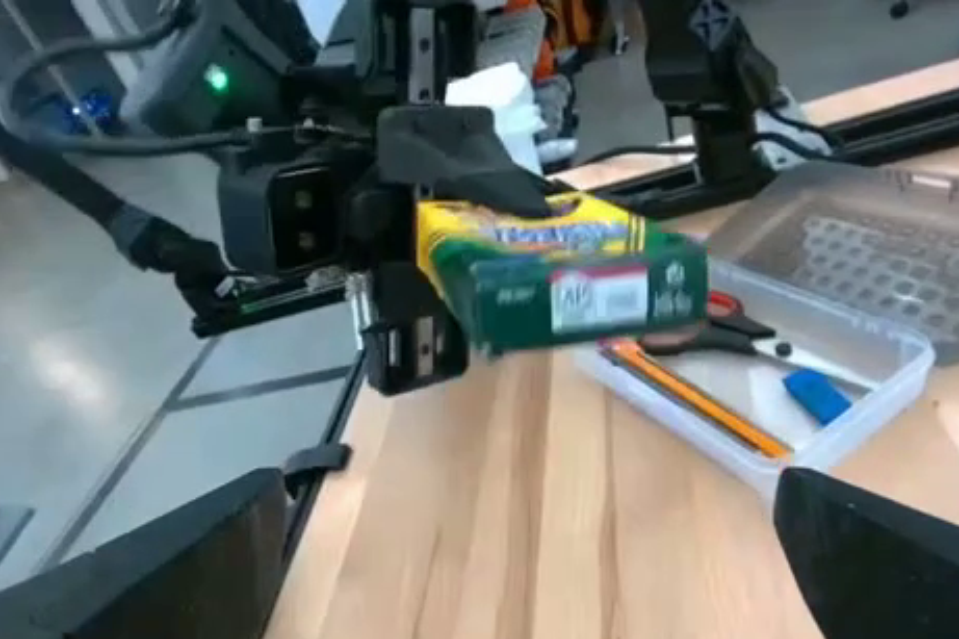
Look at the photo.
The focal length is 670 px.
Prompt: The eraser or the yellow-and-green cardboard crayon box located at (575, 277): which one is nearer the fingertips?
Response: yellow-and-green cardboard crayon box

